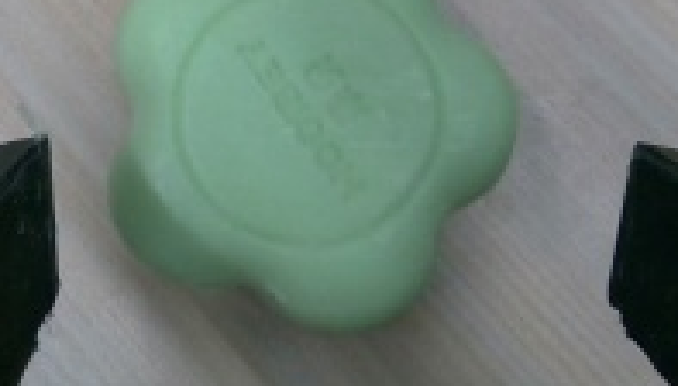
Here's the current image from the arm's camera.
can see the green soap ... Yes
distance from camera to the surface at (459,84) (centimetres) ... 11.4
